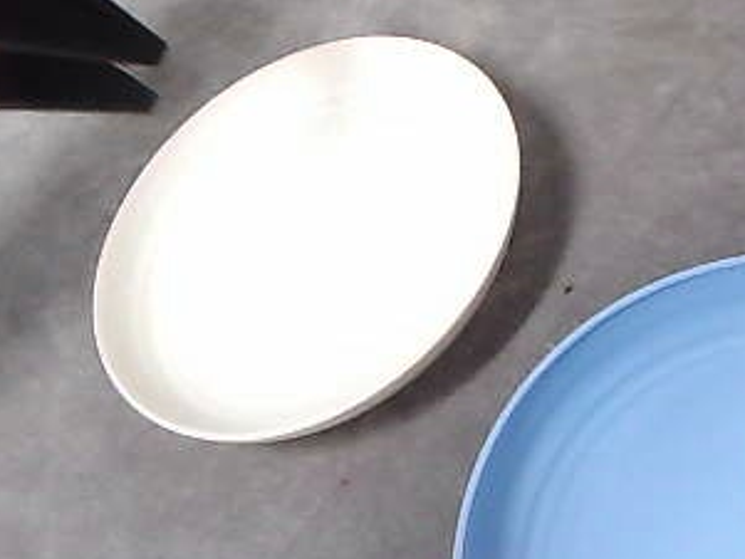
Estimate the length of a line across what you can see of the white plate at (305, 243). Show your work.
Real size ≈ 19.6 cm
Edges: (138, 410), (479, 69)
Apparent size = √((479 - 138)² + (410 - 69)²) = 482 px
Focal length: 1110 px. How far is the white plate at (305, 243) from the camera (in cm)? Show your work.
Distance = focal length · real size / apparent size = 1110 · 19.6 / 482 = 45.1 cm
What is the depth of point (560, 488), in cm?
35.9
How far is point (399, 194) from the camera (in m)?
0.47
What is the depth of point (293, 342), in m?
0.45
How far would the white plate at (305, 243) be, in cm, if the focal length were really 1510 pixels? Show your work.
Distance = focal length · real size / apparent size = 1510 · 19.6 / 482 = 61.4 cm
